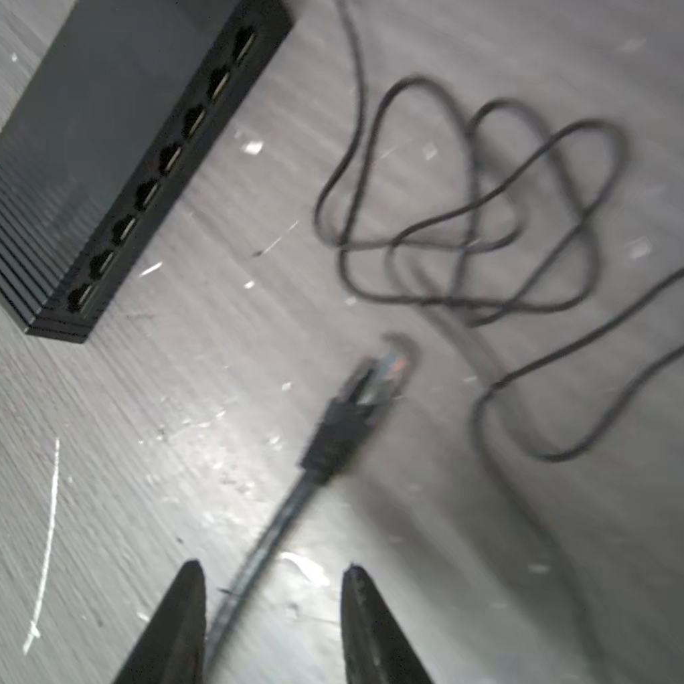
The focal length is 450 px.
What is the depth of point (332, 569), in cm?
13.9
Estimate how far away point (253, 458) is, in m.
0.152
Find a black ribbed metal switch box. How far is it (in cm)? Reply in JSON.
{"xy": [176, 27], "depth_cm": 14.8}
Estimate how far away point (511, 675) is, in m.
0.120
